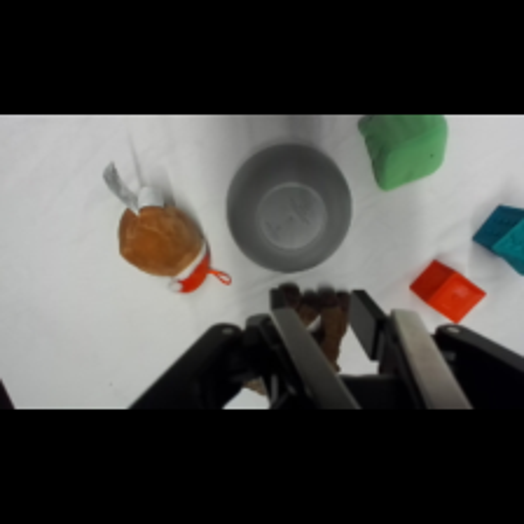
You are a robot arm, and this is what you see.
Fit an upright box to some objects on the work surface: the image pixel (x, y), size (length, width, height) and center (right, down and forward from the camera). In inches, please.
1. gray bowl: [288, 207], [6.2, 6.0, 2.7], [1.3, -2.6, 14.6] in
2. red block: [445, 291], [2.5, 2.2, 2.1], [10.2, 1.6, 16.0] in

